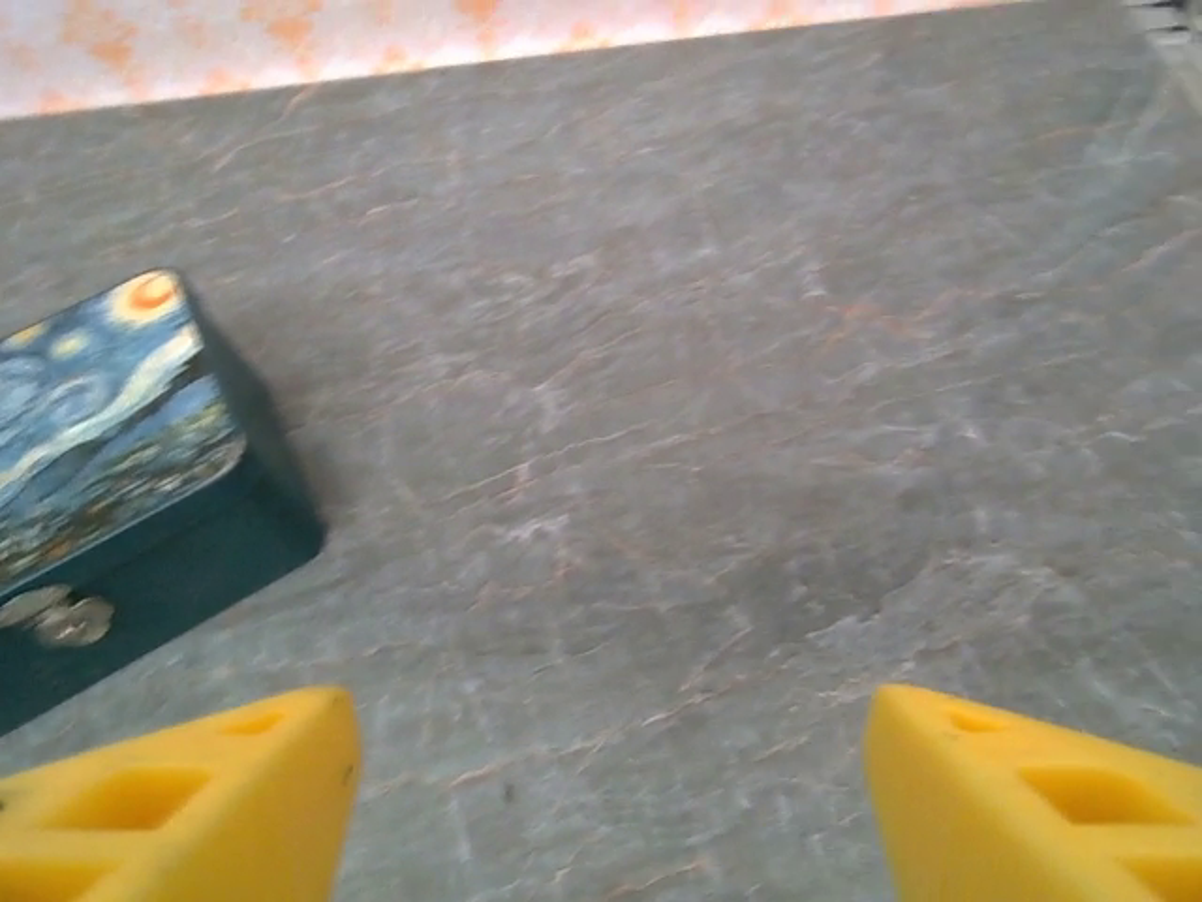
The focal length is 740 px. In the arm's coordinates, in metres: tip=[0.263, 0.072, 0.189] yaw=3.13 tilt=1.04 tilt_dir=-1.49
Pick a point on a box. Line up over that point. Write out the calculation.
Box: pixel (113, 472)
Where the gripper would land: (692, 844)
Offset right in the picture ≈ -0.194 m
Offset up in the picture ≈ 0.113 m
Picture right, in the arm's axes = (cos(yaw), sin(yaw)) = (cos(3.13), sin(3.13)) = (-1.000, 0.012)
Picture up, in the arm's axes = (-sin(yaw), cos(yaw)) = (-0.012, -1.000)
Move = offset right × picture right + offset up × picture up = -0.194 × (-1.000, 0.012) + 0.113 × (-0.012, -1.000) = (0.193, -0.115) m
New position = tip + move = (0.263, 0.072) + (0.193, -0.115) = (0.456, -0.043) m
Distance to move = √(0.193² + (-0.115)²) = 0.225 m
Lined up before moving (within 0.02 m)? 0.225 ≥ 0.02, so no
